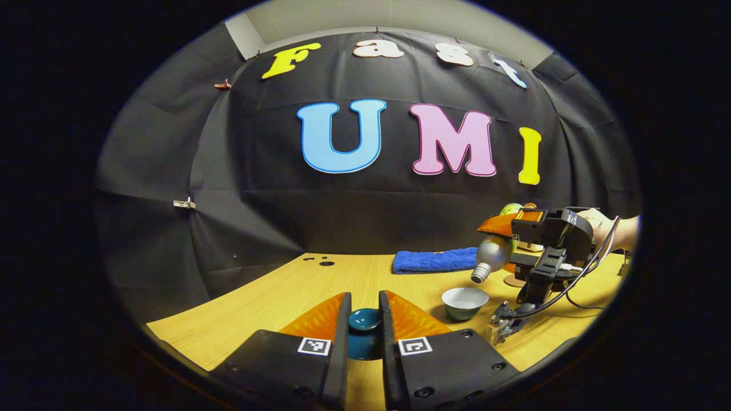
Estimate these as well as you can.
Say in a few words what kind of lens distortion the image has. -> Strong fisheye distortion with dark edges
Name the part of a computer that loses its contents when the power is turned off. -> RAM (main memory)
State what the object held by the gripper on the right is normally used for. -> It is normally used to give light when fitted into a lamp.
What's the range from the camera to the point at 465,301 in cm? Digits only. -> 25.0
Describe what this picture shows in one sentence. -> A fisheye view shows a gripper with orange fingers over a wooden table, with another gripper holding a light bulb near a small bowl, and colourful letters spelling "Fast UMI" on a black backdrop.
